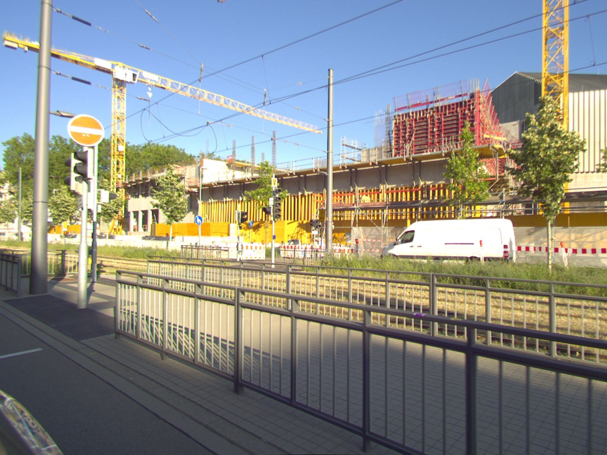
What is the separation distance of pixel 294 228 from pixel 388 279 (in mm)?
22142

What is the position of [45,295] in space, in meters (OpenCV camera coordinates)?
(-5.49, 1.41, 8.29)

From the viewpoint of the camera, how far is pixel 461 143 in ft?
74.1

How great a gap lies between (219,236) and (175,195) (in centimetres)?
426

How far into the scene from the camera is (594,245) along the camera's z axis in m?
18.3

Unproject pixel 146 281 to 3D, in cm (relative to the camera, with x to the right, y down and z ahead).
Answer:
(-479, 159, 1176)

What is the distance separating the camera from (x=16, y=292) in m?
8.84

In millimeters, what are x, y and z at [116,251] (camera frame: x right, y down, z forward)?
(-13742, 1721, 28449)

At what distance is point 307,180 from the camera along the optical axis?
3790 cm

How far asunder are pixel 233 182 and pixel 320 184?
13.5m

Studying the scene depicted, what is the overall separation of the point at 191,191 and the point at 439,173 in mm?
33898

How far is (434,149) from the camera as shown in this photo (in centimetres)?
2725

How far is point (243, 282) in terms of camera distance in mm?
12045

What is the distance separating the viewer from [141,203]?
219ft

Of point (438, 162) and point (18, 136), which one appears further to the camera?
point (18, 136)

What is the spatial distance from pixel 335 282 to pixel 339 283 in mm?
350

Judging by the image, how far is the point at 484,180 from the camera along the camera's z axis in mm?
21326

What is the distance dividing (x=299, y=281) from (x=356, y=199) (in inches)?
674

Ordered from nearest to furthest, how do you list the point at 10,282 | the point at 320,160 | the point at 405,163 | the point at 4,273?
the point at 10,282 → the point at 4,273 → the point at 405,163 → the point at 320,160

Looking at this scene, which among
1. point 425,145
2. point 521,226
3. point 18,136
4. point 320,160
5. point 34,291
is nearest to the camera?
point 34,291

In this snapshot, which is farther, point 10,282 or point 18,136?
point 18,136

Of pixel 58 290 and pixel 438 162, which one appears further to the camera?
pixel 438 162

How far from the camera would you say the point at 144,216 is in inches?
2878
